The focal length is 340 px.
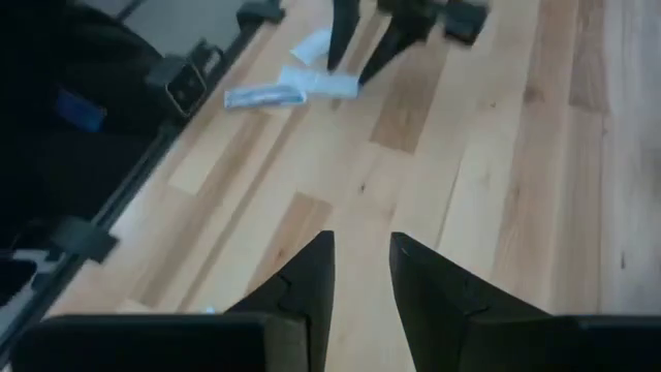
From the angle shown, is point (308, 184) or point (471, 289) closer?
point (471, 289)

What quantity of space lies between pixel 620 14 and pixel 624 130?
0.182m

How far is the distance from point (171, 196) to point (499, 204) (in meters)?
0.286

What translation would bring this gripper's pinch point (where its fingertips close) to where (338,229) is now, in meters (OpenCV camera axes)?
(-0.005, 0.017, 0.170)

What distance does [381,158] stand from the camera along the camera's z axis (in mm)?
311

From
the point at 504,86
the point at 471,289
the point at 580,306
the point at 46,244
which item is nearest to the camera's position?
the point at 471,289

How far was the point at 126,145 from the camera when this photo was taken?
1.078 feet

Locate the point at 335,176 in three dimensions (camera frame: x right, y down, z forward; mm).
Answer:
(3, -10, 304)

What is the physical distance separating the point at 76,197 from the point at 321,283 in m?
0.322

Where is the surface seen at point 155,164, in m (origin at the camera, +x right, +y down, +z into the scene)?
(-0.167, -0.021, 0.315)

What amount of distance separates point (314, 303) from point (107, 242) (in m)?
0.283

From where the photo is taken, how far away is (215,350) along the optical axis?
36 millimetres

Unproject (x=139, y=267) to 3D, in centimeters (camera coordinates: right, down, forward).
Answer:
(-15.4, 6.4, 26.8)

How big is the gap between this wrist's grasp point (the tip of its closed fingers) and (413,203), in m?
0.189

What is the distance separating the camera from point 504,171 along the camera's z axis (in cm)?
30.1

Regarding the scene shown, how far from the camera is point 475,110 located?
0.336m

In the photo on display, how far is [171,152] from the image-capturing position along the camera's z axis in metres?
0.322

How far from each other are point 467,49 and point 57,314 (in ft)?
1.511

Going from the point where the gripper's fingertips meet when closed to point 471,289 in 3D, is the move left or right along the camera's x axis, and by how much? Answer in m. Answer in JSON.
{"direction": "right", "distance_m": 0.018}

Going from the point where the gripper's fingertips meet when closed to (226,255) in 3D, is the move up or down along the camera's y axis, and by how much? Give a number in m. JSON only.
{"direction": "down", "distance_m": 0.037}

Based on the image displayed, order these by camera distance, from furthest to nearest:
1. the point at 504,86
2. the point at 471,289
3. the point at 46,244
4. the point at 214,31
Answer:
the point at 214,31 > the point at 504,86 > the point at 46,244 > the point at 471,289

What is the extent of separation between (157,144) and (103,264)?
0.394 ft

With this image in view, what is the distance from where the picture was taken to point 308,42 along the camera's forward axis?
1.278 ft

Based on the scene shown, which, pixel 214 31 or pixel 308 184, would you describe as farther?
pixel 214 31

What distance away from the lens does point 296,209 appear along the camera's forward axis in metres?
0.289

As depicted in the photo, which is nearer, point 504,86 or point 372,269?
point 372,269

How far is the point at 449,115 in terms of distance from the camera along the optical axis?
1.097ft
